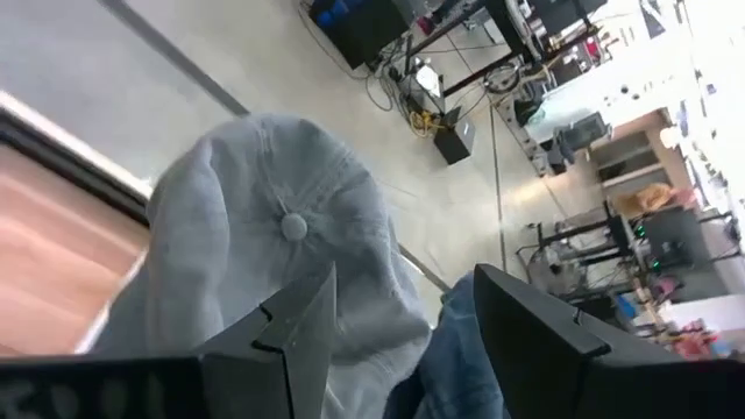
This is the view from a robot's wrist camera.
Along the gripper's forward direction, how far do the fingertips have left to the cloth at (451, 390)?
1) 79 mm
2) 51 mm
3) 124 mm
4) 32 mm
3
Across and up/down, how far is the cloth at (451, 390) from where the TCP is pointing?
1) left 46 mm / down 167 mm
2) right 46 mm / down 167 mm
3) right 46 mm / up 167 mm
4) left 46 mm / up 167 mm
2
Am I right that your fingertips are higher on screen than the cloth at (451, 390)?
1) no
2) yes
2
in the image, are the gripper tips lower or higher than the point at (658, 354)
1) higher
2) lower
1
